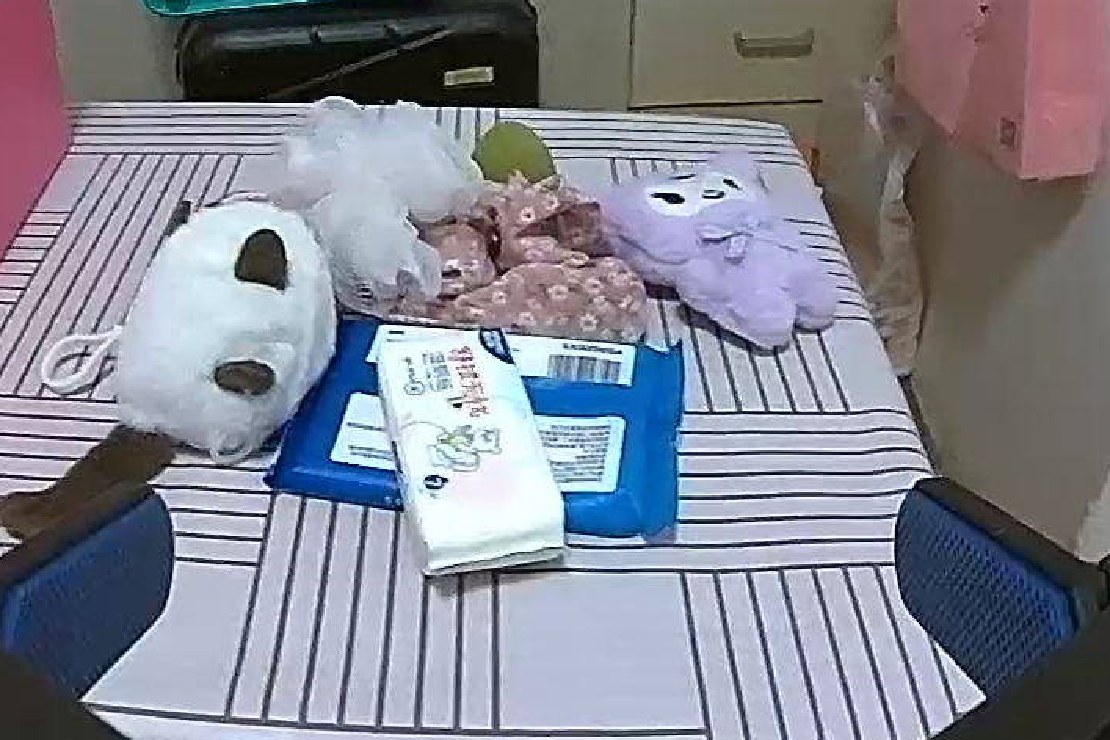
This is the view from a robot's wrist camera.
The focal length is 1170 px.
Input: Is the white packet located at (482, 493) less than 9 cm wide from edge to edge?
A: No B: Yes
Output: B: Yes
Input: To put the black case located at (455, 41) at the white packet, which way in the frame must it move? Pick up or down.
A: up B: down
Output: B: down
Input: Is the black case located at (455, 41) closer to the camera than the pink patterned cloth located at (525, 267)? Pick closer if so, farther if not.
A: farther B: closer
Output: A: farther
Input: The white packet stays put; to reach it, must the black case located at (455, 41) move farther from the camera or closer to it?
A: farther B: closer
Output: B: closer
